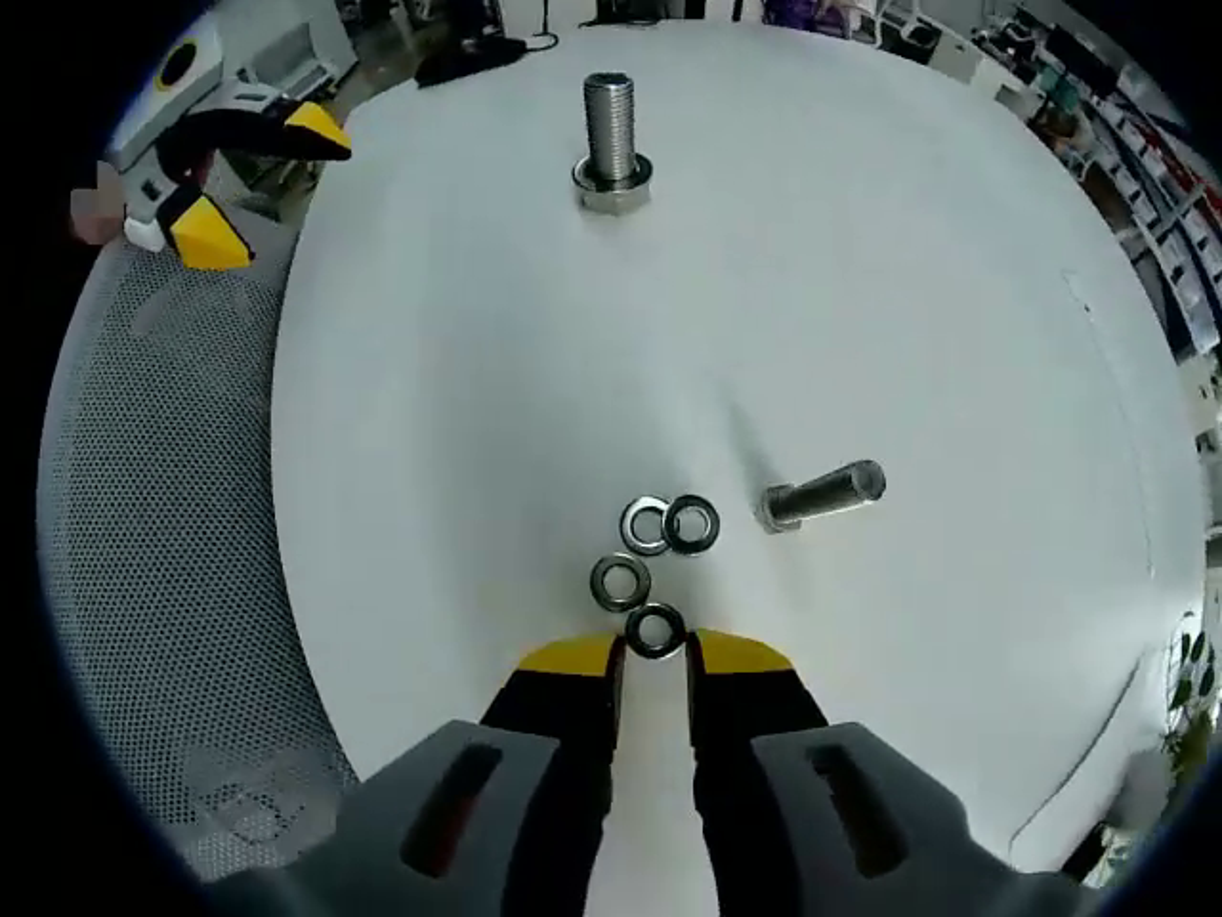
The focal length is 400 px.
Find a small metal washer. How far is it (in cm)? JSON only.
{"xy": [608, 562], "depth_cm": 12.8}
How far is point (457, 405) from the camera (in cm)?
14.1
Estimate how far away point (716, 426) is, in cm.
13.9
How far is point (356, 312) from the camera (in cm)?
15.3
